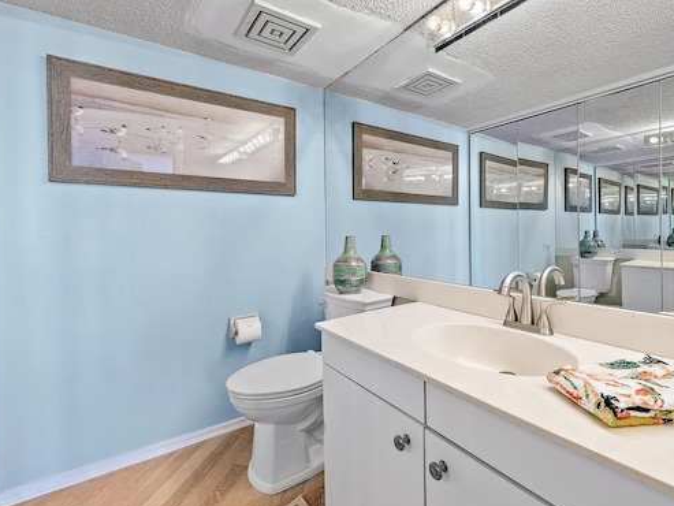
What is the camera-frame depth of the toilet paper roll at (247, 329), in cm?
183.7
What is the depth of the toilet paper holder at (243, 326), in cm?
186.8
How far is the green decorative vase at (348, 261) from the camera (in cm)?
180.3
